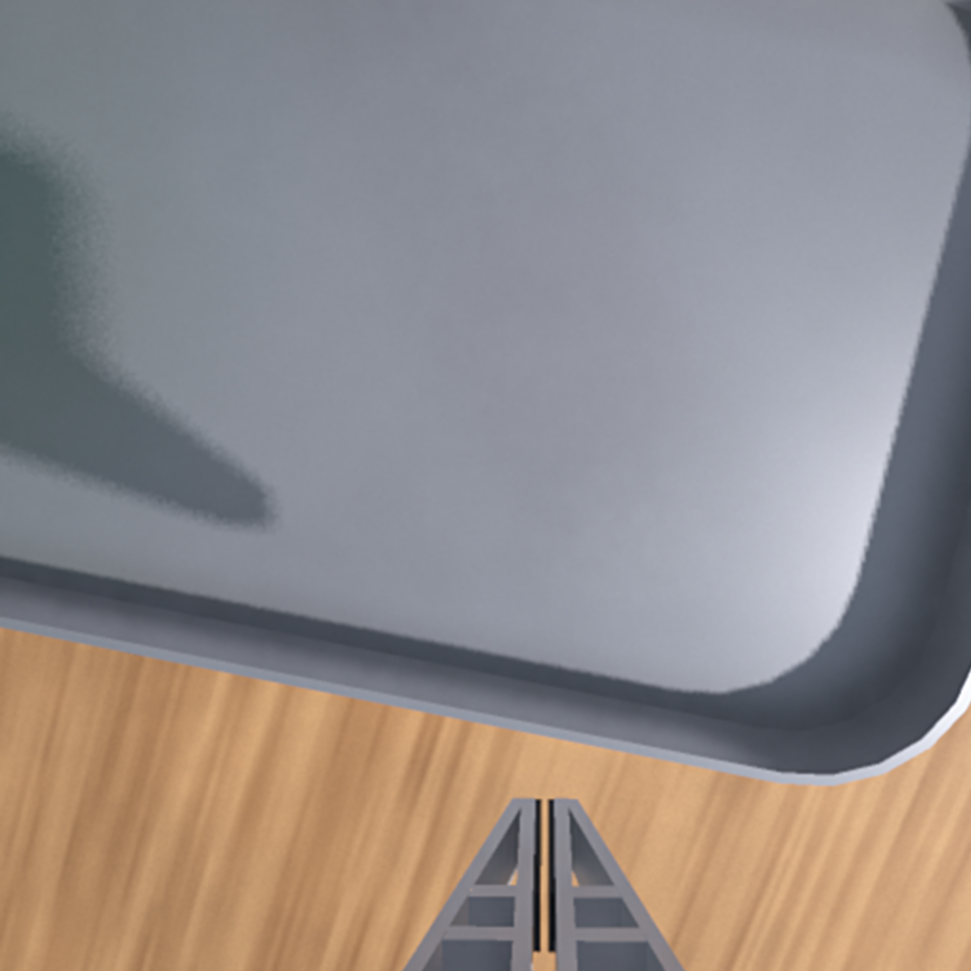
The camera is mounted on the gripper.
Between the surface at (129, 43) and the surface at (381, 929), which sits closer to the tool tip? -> The surface at (381, 929).
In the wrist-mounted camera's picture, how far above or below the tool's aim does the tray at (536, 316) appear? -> 8.9 centimetres up.
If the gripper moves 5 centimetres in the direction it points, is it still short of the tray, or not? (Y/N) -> Y.
